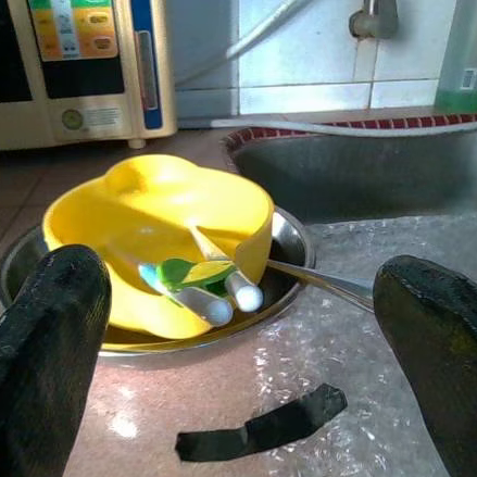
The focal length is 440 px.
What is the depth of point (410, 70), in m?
0.60
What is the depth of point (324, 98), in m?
0.60
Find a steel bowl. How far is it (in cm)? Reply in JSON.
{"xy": [289, 235], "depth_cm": 24.4}
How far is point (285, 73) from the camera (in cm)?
57.5
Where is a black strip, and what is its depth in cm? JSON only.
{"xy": [261, 425], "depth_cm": 16.1}
